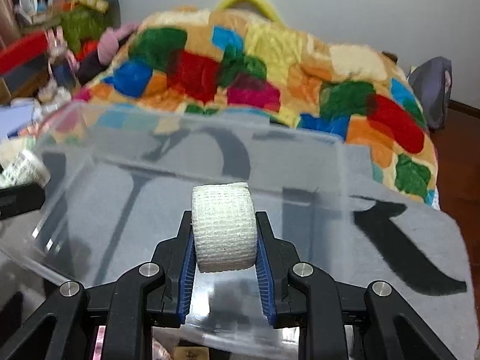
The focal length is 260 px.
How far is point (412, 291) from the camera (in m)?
0.158
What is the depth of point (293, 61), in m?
0.693
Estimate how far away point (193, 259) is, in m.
0.093
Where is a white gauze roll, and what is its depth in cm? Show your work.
Position in the image: (223, 216)
Edges: (192, 230), (256, 224)
Size in the image = √((256 − 192)² + (230 − 224)²) = 64 px
True size ≈ 2.5 cm
Distance from the camera = focal length × true size ÷ size in the image = 260 × 2.5 ÷ 64 = 10.2 cm
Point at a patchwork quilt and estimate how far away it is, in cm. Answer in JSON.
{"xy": [207, 62], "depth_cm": 64.2}
